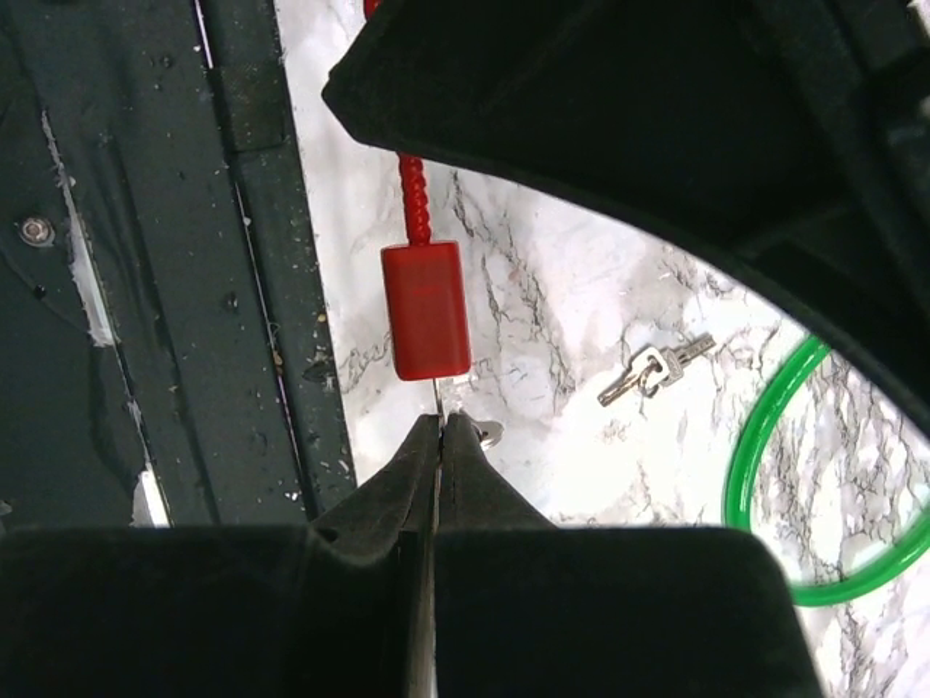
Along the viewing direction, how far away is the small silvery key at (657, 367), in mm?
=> 308 mm
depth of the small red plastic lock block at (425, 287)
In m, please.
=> 0.127 m
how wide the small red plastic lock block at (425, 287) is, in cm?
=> 1.7 cm
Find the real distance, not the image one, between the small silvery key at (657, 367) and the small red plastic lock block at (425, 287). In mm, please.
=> 214 mm
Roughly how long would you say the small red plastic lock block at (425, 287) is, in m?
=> 0.029 m
